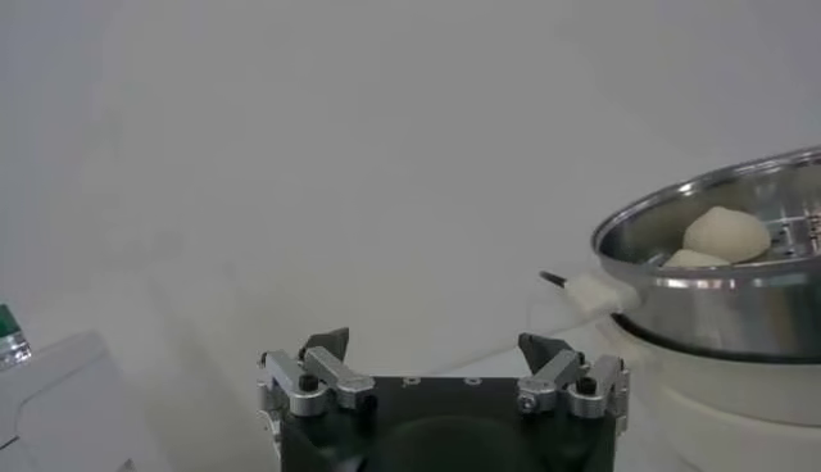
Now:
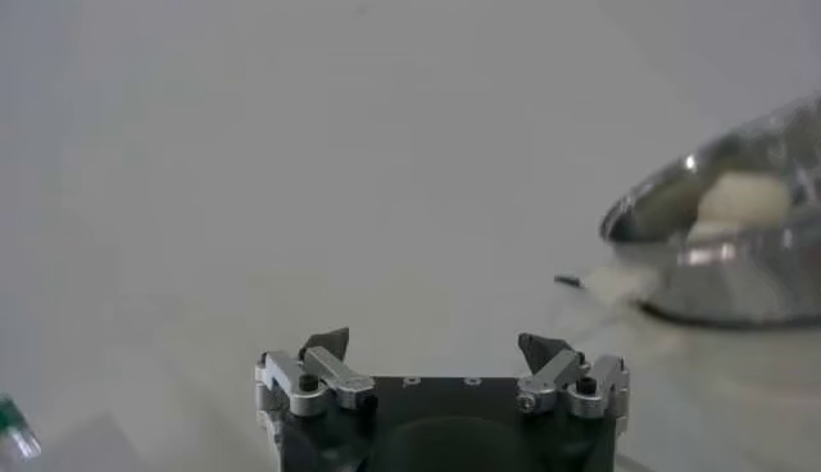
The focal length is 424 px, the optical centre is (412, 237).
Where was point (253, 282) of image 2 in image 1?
[248, 236]
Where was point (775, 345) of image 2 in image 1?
[727, 371]
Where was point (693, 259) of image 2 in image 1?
[670, 284]
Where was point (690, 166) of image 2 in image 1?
[686, 189]
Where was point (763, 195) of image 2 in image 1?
[746, 231]
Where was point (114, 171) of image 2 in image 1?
[122, 105]
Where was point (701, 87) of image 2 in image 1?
[709, 113]
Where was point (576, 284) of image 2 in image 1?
[559, 282]
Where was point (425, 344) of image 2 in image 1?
[406, 318]
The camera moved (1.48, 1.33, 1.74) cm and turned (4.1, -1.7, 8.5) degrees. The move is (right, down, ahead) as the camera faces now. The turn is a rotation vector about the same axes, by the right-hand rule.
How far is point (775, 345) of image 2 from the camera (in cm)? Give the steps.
Match in image 1: (727, 371)
Lens distortion: small
With the camera's turn undone = (727, 371) rotated by (-4.1, 1.7, -8.5) degrees = (774, 357)
Parallax in y = 357 - 345 = 12 px
Pixels from centre = 357 - 237 = 120 px
Depth = (focal length · move down - pixels from centre · move ahead) / parallax = (424 · 1.33 - 120 · 1.74) / 12 = (563.92 - 208.8) / 12 = 355.12 / 12 = 29.6 cm
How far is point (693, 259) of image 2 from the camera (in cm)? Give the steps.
Match in image 1: (670, 284)
Lens distortion: small
With the camera's turn undone = (670, 284) rotated by (-4.1, 1.7, -8.5) degrees = (696, 275)
Parallax in y = 275 - 259 = 16 px
Pixels from centre = 275 - 237 = 38 px
Depth = (focal length · move down - pixels from centre · move ahead) / parallax = (424 · 1.33 - 38 · 1.74) / 16 = (563.92 - 66.12) / 16 = 497.8 / 16 = 31.1 cm
